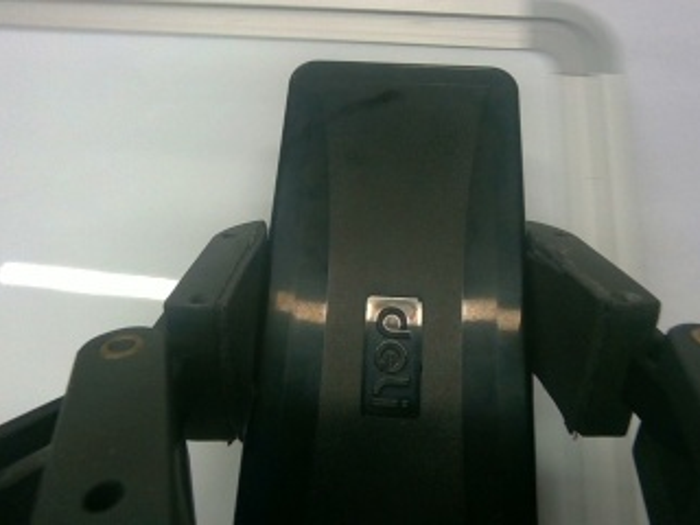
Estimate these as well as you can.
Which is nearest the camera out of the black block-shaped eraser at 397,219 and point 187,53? black block-shaped eraser at 397,219
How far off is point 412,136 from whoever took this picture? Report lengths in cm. 9.4
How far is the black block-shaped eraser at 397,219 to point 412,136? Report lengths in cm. 1.8
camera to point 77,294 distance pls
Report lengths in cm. 12.5
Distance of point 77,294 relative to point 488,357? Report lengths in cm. 10.5
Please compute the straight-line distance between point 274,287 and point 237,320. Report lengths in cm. 1.4
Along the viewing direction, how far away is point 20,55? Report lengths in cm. 14.8
